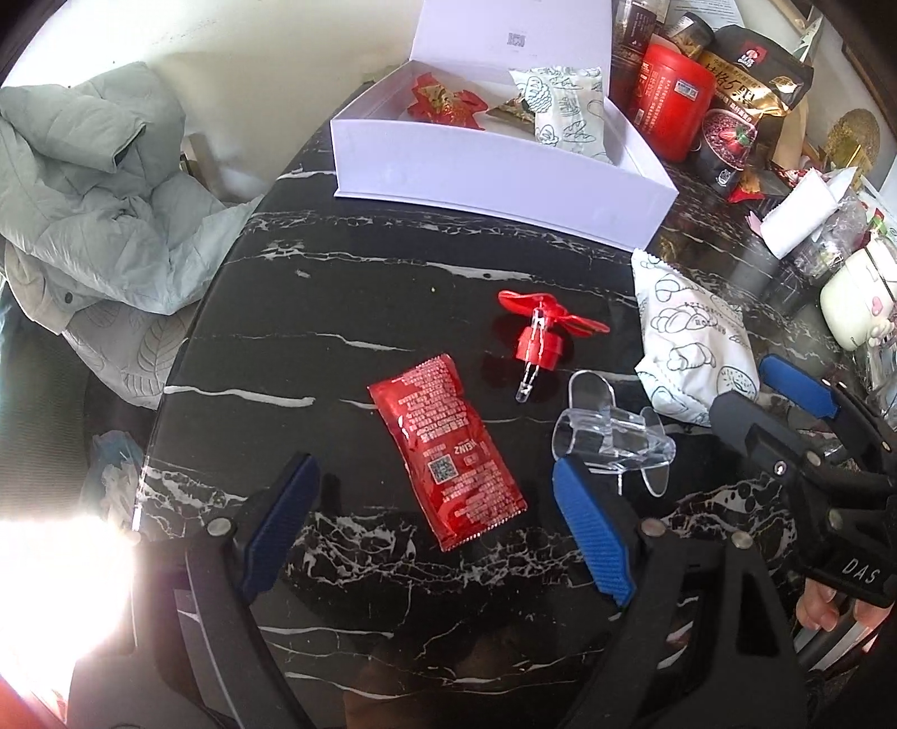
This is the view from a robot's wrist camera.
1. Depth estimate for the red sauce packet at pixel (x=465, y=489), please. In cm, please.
12.5 centimeters
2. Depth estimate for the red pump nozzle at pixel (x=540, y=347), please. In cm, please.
14.0 centimeters
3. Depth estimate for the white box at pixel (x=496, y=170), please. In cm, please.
18.2 centimeters
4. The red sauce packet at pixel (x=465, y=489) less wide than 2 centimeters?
No
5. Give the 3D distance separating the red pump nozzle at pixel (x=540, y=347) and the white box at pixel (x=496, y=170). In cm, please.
11.6 centimeters
